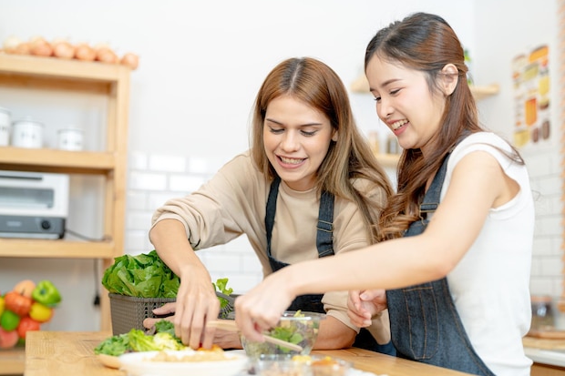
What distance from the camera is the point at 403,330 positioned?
5.36ft

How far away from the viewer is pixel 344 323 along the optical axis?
1.76m

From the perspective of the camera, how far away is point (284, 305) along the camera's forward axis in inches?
48.1

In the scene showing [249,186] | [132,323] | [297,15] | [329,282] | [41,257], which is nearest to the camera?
[329,282]

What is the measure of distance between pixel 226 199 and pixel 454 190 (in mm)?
962

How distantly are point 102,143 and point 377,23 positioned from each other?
187cm

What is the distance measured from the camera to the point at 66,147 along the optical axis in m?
3.62

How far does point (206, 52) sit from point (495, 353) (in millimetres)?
3048

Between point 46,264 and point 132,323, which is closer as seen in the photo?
point 132,323

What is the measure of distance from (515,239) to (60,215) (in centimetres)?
259

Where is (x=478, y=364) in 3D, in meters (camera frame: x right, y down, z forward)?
(0.40, 0.36, 1.45)

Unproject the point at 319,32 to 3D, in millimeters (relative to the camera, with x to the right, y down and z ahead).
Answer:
(227, -960, 4354)

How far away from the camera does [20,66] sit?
3.51 m

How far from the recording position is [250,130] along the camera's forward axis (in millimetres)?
2350

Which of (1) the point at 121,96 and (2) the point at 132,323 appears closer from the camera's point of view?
(2) the point at 132,323

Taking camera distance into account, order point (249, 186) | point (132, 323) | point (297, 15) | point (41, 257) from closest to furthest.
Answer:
point (132, 323) → point (249, 186) → point (41, 257) → point (297, 15)

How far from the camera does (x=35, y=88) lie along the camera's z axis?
3.84 metres

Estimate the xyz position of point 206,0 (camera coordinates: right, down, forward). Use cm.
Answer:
(-45, -111, 417)

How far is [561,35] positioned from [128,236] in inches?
101

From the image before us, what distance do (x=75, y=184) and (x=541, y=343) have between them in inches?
100

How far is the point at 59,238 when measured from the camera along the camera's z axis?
3553 millimetres

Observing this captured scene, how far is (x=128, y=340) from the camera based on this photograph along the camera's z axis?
1.45 meters

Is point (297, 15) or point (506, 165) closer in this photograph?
point (506, 165)
